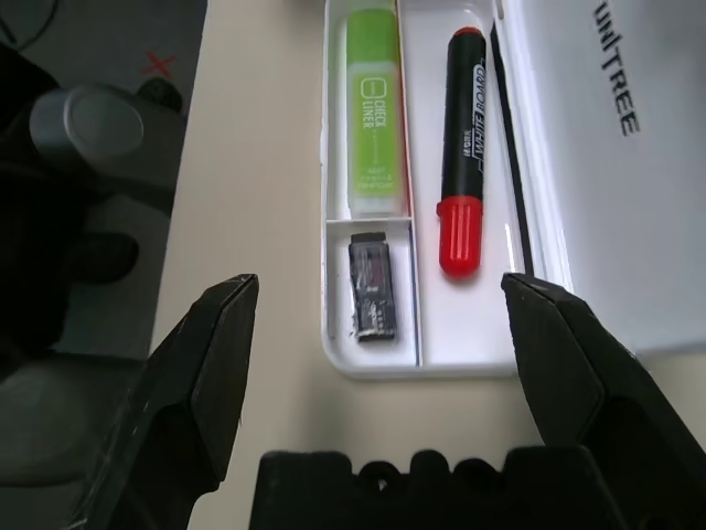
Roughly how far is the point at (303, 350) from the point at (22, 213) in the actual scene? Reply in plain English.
The direct distance between the point at (303, 350) and the point at (22, 213) works out to 26.8 cm.
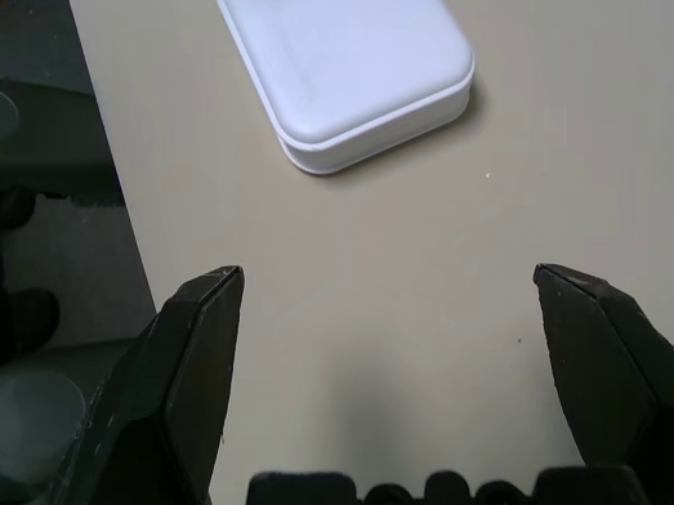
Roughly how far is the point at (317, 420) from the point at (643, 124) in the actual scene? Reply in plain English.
The direct distance between the point at (317, 420) and the point at (643, 124) works out to 18.2 cm.
